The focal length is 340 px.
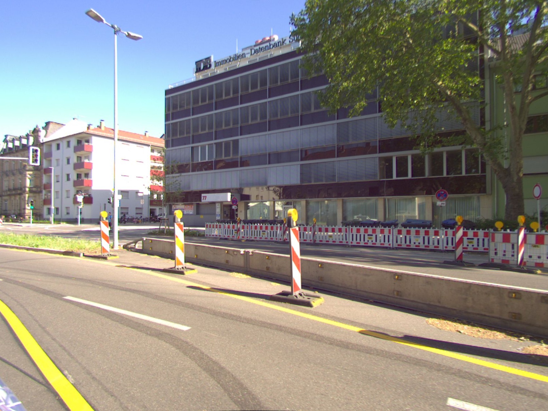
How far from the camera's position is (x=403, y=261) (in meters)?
11.4

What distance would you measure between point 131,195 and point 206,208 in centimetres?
2655

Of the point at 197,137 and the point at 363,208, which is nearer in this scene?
the point at 363,208

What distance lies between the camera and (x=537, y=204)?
2357 centimetres

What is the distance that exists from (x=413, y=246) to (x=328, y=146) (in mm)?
16000

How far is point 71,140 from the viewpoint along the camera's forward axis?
5536 centimetres

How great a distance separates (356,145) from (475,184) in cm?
930

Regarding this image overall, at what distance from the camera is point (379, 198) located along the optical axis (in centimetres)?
2892

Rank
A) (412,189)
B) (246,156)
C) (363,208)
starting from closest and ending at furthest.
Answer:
(412,189)
(363,208)
(246,156)

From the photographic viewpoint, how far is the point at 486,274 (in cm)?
848

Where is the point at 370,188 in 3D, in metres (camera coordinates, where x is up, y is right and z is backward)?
(1.38, 7.99, -28.84)

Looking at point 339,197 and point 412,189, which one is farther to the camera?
point 339,197

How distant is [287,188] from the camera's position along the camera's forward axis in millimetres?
33096

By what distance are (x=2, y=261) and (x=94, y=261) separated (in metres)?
2.99

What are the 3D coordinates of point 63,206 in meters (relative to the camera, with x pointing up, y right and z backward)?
(-0.19, -35.73, -56.29)

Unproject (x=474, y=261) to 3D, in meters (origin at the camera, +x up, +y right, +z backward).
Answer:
(-1.86, 6.82, -11.96)

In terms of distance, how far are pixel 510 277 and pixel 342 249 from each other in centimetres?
942

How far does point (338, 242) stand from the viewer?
18665mm

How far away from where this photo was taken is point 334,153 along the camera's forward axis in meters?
30.6

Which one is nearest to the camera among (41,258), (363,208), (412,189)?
(41,258)

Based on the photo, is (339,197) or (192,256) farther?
(339,197)

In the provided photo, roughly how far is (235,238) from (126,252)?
10148 mm

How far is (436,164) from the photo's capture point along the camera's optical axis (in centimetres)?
3184
